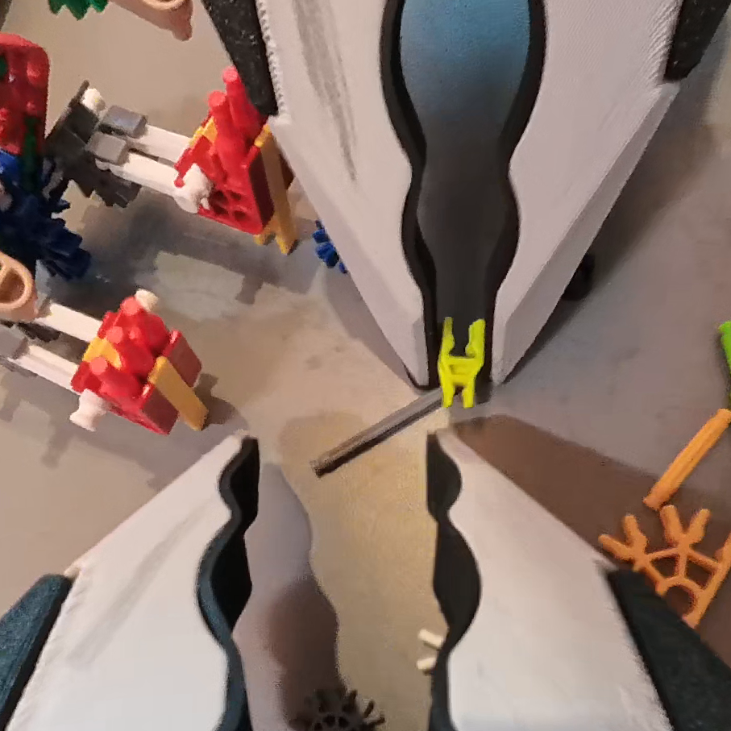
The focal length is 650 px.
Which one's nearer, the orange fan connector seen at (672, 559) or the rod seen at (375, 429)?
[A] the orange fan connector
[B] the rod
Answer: A
